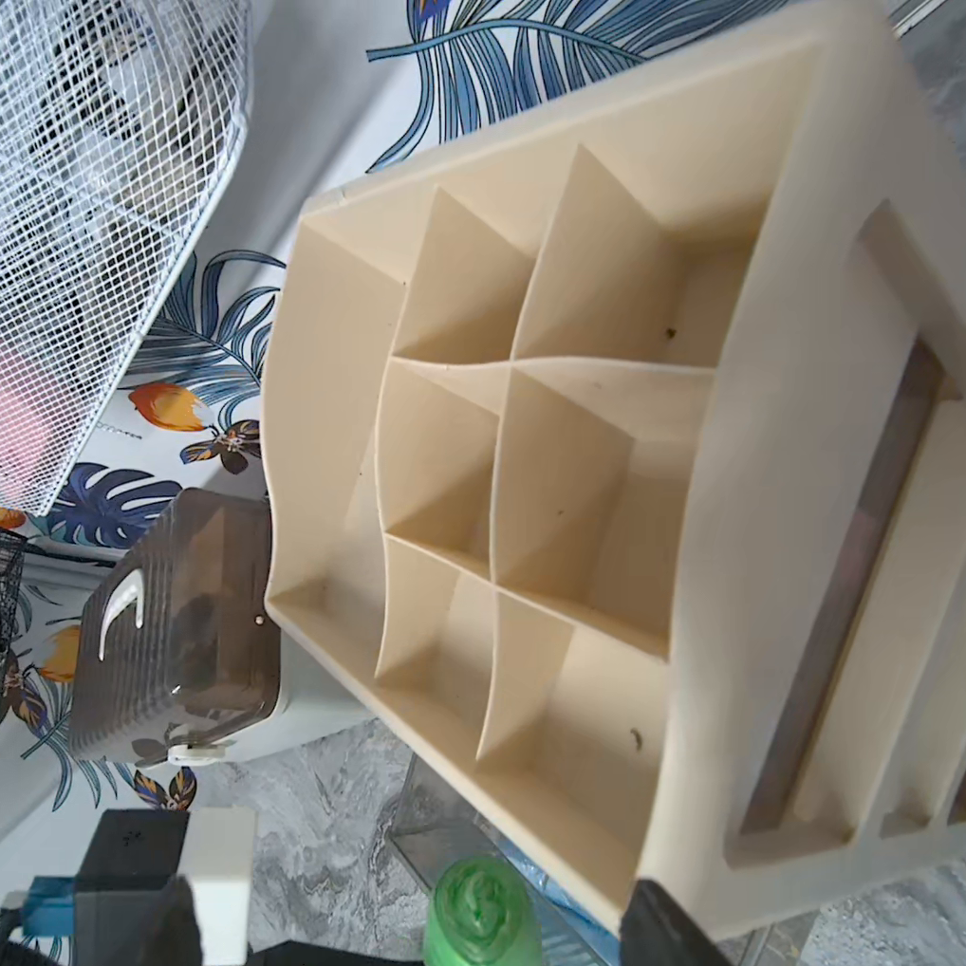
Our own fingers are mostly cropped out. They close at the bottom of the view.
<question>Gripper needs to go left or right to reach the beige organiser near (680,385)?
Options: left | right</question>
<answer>right</answer>
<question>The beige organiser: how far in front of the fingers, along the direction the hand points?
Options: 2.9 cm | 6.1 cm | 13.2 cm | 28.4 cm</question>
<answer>6.1 cm</answer>
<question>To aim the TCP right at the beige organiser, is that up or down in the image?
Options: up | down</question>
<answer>up</answer>
